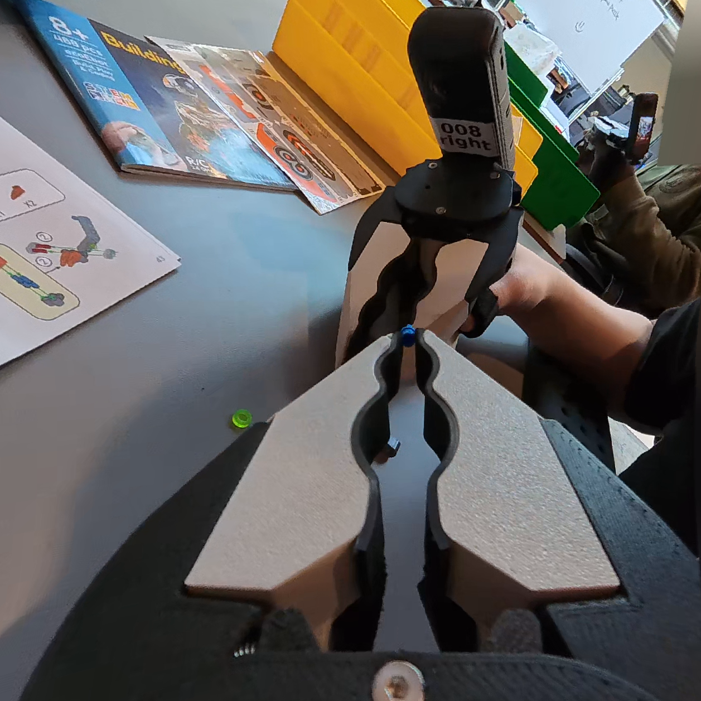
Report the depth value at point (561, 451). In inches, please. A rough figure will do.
approx. 3 in
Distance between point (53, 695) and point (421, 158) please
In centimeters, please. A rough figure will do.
approx. 48 cm
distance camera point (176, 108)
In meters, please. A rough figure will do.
approx. 0.31 m
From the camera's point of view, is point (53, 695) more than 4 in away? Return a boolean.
false
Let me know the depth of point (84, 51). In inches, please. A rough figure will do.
approx. 11 in
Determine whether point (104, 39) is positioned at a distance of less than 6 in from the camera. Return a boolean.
false
